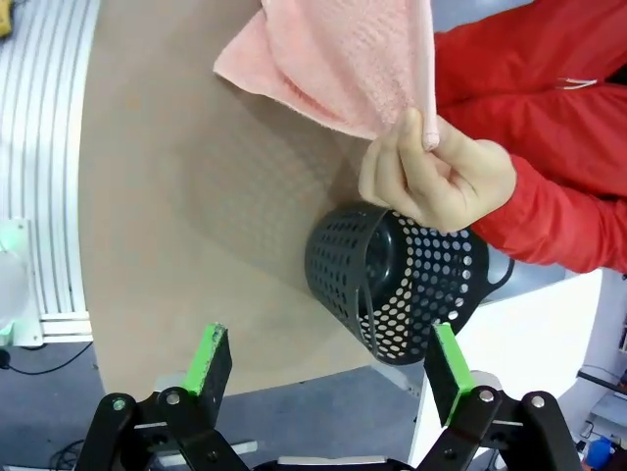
The estimated distance from the spot at pixel (283, 196) to the basket @ (401, 284) is 27.3 cm.
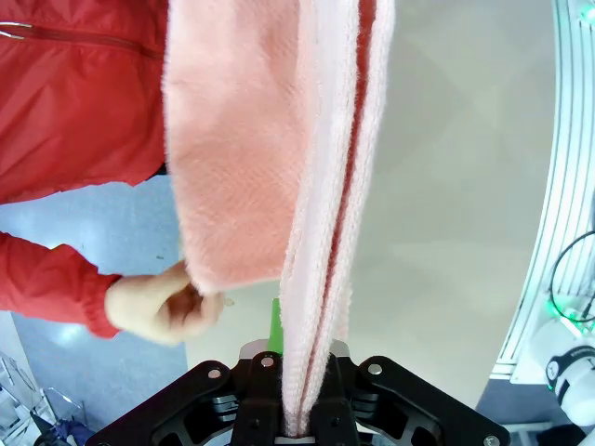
The estimated distance from the spot at pixel (408, 238) to the spot at pixel (468, 303) is 15.3 cm.
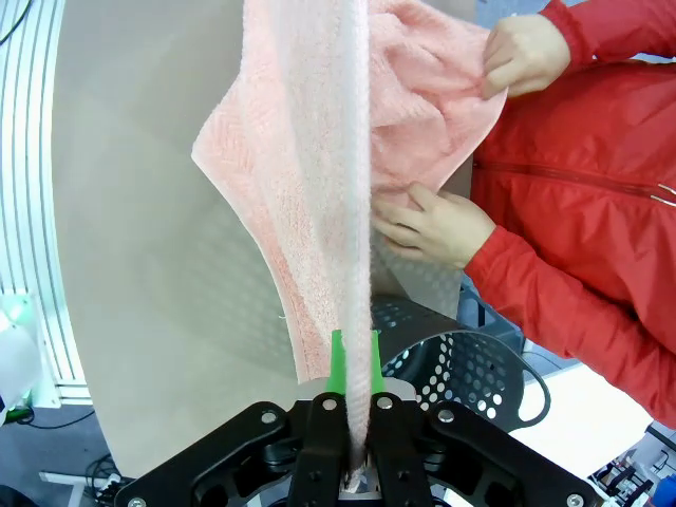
The estimated distance from the red jacket @ (593, 211) to the spot at pixel (556, 416) is 72.2 cm.
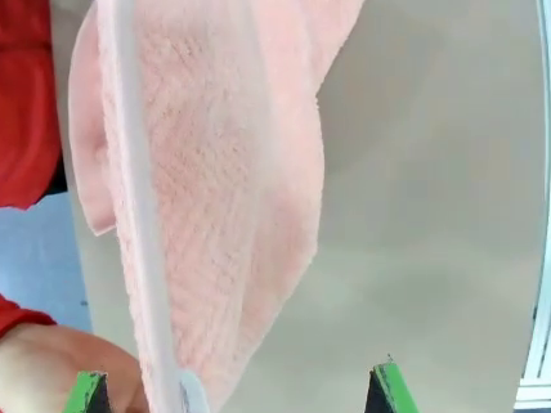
The estimated distance from the spot at pixel (70, 89) to the spot at pixel (37, 89) is 6.8 cm.
